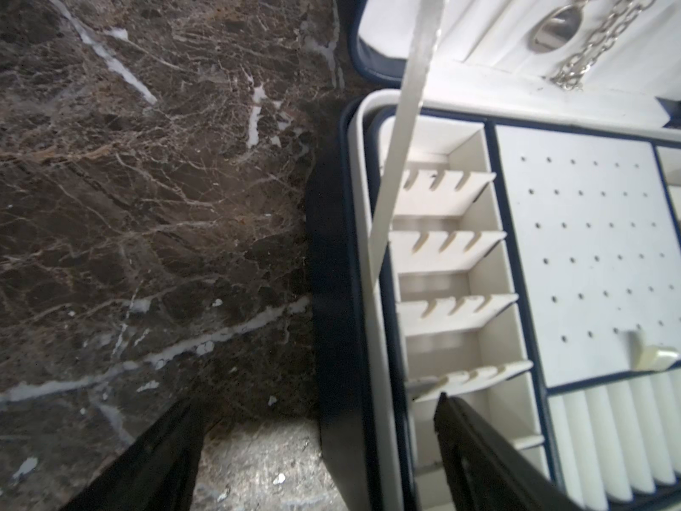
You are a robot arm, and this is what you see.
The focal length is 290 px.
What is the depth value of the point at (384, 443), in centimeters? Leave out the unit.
8.5
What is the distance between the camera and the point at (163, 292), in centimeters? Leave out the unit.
13.3
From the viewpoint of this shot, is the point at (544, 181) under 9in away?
Yes
